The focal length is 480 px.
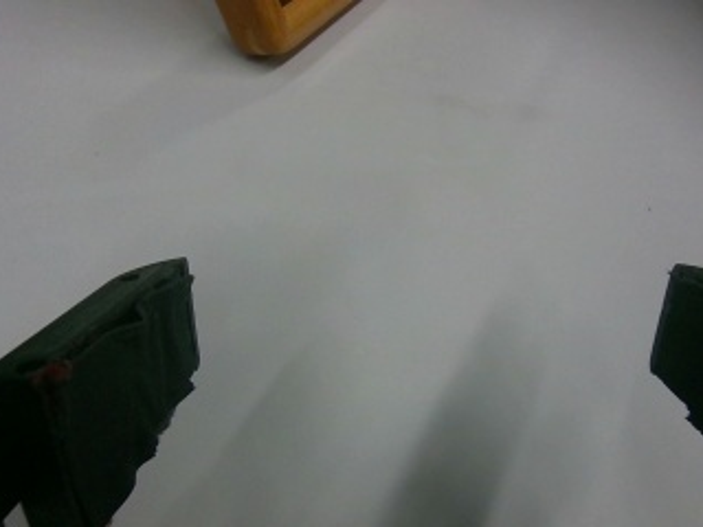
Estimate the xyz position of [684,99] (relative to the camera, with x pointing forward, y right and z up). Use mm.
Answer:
(234, 172, 85)

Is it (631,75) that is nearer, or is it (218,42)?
(218,42)

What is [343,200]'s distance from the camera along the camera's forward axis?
16.3 centimetres

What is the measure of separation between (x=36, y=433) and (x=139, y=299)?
0.074 ft

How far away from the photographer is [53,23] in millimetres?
194

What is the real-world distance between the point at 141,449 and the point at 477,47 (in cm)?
22.8

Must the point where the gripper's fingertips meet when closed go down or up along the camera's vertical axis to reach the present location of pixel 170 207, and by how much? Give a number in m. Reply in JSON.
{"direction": "up", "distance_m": 0.025}

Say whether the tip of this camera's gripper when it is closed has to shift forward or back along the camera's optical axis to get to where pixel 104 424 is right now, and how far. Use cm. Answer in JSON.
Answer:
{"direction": "back", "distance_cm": 4.7}

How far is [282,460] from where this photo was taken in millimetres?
115

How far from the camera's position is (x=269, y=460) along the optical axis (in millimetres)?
115

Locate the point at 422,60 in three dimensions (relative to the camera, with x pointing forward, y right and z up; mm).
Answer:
(218, 33, 94)

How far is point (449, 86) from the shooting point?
20.9cm

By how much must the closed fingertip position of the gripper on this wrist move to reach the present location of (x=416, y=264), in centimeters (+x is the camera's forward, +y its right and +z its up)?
(4.0, 0.4, 0.7)

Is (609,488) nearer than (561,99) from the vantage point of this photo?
Yes

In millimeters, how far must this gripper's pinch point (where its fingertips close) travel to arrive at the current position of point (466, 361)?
35

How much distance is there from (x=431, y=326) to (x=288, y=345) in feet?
0.138

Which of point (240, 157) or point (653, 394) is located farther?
point (240, 157)

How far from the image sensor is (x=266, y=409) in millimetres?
121

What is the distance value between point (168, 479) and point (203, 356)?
3.0 centimetres

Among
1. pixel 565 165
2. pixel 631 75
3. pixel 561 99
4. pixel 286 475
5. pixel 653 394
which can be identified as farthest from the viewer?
pixel 631 75

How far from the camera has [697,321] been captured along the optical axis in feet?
0.245

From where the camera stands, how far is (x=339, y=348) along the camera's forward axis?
0.133 m

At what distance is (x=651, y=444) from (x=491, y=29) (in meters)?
0.207

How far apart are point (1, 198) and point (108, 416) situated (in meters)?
0.112

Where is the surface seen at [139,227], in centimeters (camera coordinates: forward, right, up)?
(14.6, -6.3, 1.1)

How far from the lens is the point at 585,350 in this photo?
0.469 ft

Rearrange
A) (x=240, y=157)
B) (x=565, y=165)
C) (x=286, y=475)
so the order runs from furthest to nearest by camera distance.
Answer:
(x=565, y=165) → (x=240, y=157) → (x=286, y=475)
